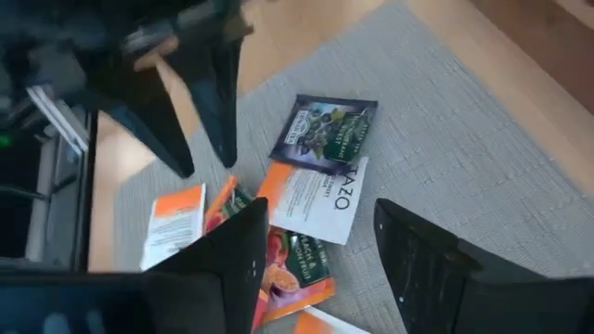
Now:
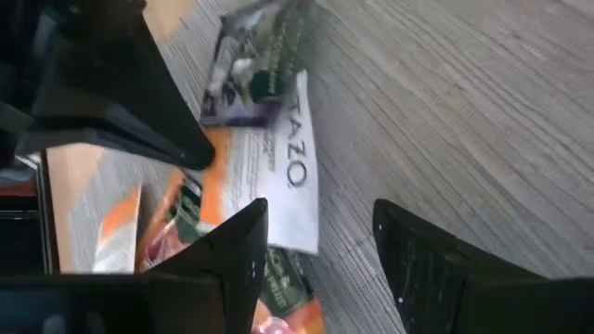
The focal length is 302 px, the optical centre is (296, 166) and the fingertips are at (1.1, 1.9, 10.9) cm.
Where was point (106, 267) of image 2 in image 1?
[162, 239]
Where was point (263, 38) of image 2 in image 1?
[335, 123]
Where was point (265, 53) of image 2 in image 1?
[339, 134]
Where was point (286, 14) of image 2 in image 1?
[355, 116]
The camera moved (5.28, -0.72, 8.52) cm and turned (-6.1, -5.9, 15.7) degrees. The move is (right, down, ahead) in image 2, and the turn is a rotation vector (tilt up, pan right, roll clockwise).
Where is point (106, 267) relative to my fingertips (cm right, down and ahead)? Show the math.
Match in image 1: (162, 239)
Lens distortion: small
Corrected for the turn = (162, 239) rotated by (6.1, 5.9, -15.7) degrees = (219, 231)
Parallax in x = 219 - 106 = 113 px
Pixels from centre = 219 - 296 = -77 px
Depth = (focal length * move right - pixels from centre * move ahead) / parallax = (302 * 5.28 - (-77) * 8.52) / 113 = (1594.56 - (-656.04)) / 113 = 2250.6 / 113 = 19.9 cm
Right of the camera: about -12.7 cm
Down from the camera: about 6.8 cm
From the fingertips = (right, down, depth) - fingertips = (-12.7, 6.8, 19.9) - (1.1, 1.9, 10.9) = (-13.8, 4.9, 9.0) cm
If I closed now, would that point be between the fingertips? no
